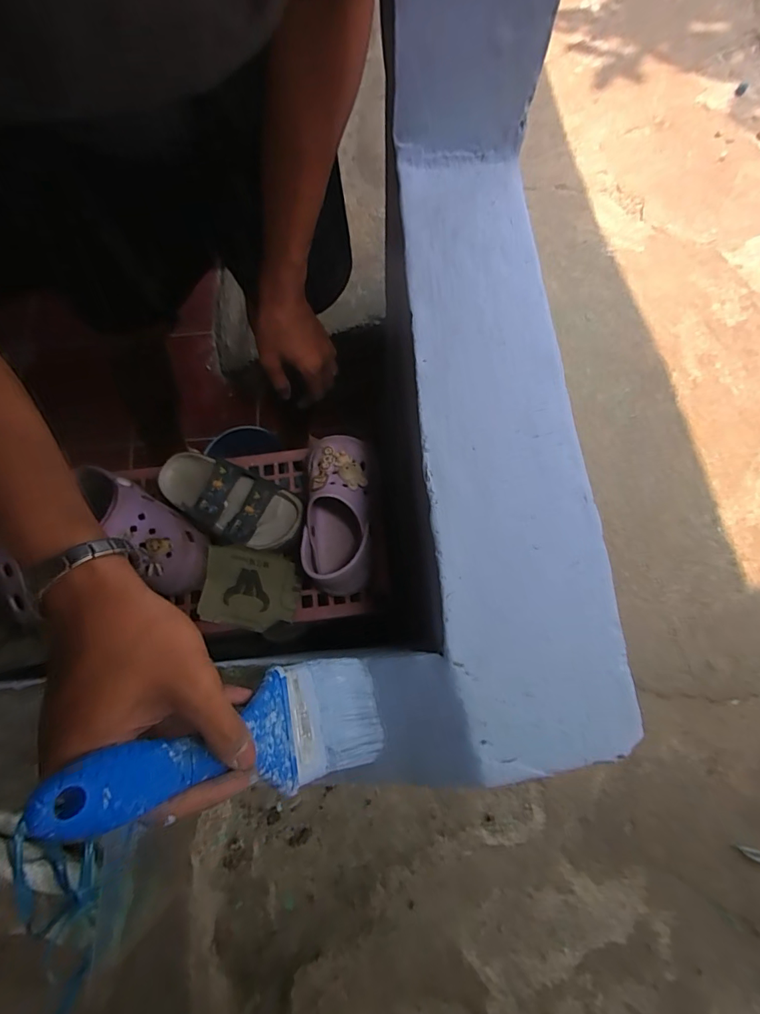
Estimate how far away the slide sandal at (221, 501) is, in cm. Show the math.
Endpoints: (157, 475), (300, 530)
Physical size ~ 17.9 cm
Apparent size = sqrt((300 - 157)**2 + (530 - 475)**2) = 153 px
Focal length ~ 450 px
Depth = focal length * physical size / apparent size = 450 * 17.9 / 153 = 52.6 cm
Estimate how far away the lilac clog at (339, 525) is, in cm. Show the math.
Endpoints: (335, 435), (335, 596)
Physical size ~ 18.6 cm
Apparent size = 596 - 435 = 161 px
Depth = focal length * physical size / apparent size = 450 * 18.6 / 161 = 52.0 cm
